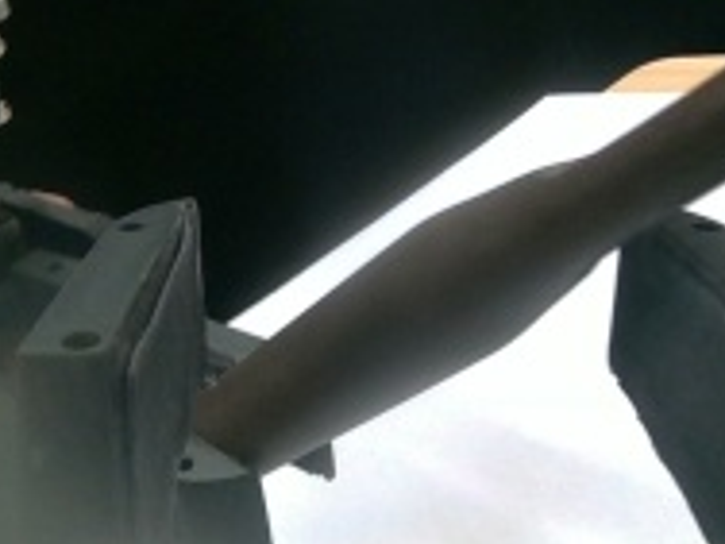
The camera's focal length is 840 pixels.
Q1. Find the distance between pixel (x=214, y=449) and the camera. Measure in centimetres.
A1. 13.8 centimetres

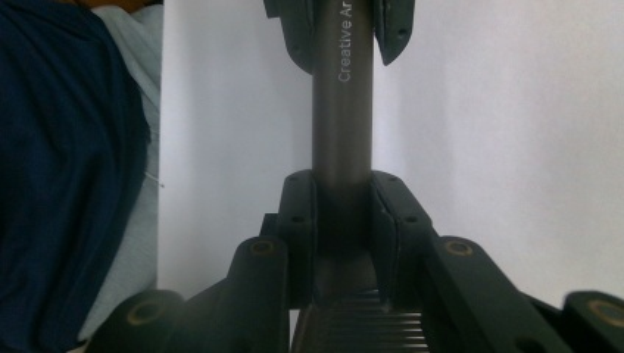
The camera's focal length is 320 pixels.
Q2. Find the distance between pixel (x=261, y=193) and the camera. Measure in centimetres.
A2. 16.7 centimetres

